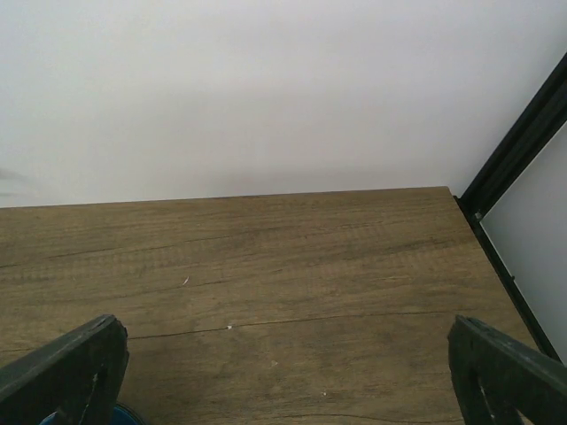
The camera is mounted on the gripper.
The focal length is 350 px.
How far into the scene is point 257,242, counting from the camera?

Roughly 39.6 cm.

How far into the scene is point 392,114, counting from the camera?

Roughly 37.1 cm.

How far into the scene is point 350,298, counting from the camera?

Roughly 35.8 cm.

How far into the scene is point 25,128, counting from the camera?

Roughly 33.0 cm.

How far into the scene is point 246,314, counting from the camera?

Roughly 34.0 cm.

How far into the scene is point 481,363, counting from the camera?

Roughly 7.9 cm.

